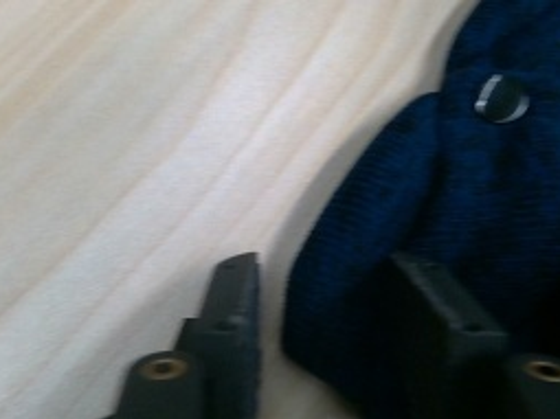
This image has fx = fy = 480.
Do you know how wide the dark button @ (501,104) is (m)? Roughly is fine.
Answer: 0.01 m
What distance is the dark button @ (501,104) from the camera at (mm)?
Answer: 109 mm
